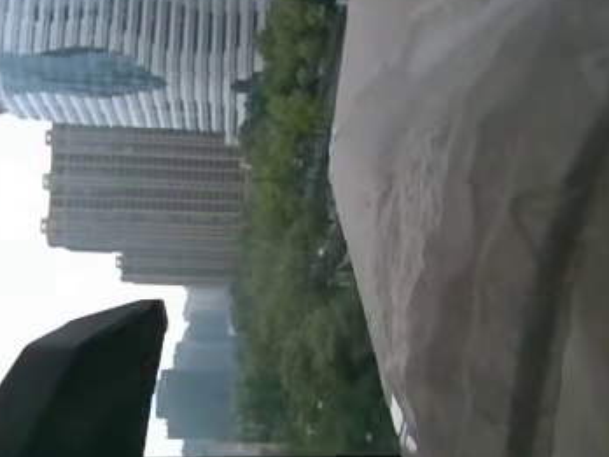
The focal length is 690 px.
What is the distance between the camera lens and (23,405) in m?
0.068

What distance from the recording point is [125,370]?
84 mm

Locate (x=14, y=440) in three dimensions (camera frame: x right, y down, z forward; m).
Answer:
(-0.027, 0.020, 0.065)

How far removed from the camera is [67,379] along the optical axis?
0.234 feet

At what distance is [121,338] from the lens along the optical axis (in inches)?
3.27

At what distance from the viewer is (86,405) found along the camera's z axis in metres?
0.075

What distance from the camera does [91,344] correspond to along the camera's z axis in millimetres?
76

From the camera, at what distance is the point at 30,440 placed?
0.215 feet

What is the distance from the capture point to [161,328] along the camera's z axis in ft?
0.326

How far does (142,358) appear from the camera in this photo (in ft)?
0.295
